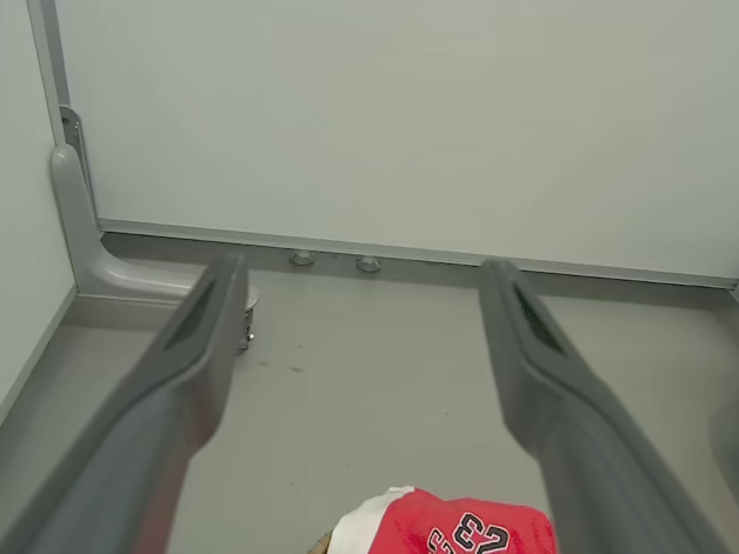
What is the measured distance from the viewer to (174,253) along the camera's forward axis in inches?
32.11

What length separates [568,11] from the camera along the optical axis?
23.79 inches

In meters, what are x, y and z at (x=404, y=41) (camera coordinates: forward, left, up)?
(0.617, -0.039, 0.261)

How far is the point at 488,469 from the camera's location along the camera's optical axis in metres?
0.638

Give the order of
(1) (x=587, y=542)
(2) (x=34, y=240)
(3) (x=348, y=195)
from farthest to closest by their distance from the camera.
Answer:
(3) (x=348, y=195) → (2) (x=34, y=240) → (1) (x=587, y=542)

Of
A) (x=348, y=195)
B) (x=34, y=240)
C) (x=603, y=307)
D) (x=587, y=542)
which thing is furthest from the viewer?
(x=603, y=307)

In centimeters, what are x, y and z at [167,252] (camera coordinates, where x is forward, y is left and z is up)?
(81.3, 29.1, 3.7)

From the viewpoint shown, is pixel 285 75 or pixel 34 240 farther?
pixel 285 75

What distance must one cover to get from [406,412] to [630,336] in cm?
37.4

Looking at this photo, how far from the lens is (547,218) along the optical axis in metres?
0.775

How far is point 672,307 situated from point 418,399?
469mm

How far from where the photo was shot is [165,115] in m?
0.655

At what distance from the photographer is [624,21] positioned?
615 mm

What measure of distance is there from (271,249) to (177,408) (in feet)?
2.675

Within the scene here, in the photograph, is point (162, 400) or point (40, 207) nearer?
point (162, 400)

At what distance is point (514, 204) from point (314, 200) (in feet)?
0.866

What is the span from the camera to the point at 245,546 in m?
0.537

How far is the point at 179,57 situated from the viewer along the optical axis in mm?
613

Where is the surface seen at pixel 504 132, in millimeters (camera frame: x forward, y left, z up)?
(691, -165, 177)

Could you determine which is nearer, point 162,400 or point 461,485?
point 162,400

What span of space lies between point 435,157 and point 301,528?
1.463 ft

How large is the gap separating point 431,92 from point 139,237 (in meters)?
0.452

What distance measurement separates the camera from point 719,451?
27.59 inches
